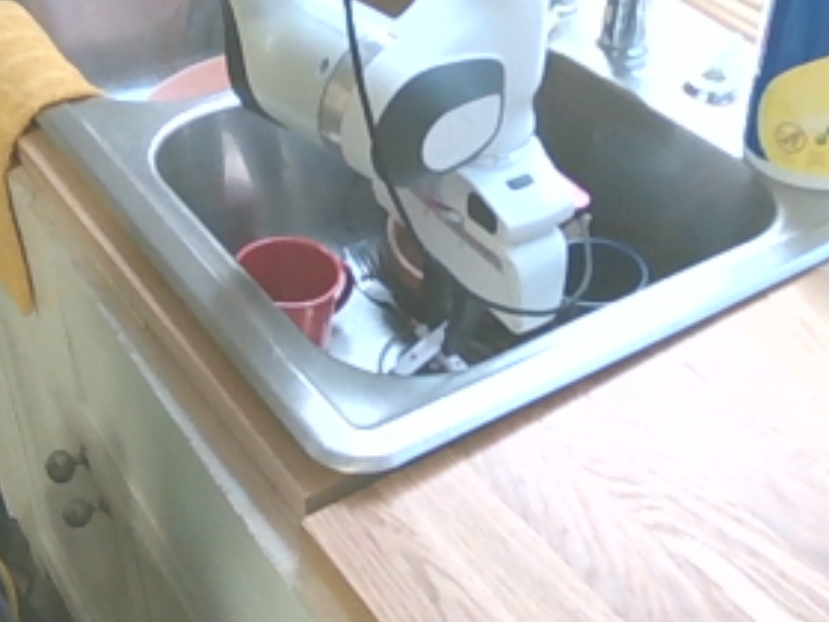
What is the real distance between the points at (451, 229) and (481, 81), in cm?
17.8
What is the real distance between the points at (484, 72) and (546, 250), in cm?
14.9
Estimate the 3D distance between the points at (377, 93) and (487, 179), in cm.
13.6
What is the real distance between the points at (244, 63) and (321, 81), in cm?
6.5
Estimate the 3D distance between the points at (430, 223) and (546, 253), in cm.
11.7
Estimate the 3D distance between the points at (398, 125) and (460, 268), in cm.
20.7
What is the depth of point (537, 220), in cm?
78.6
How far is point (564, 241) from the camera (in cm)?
81.0
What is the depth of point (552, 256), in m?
0.81
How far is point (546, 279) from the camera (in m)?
0.81
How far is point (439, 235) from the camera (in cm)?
88.2
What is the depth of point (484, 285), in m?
0.85
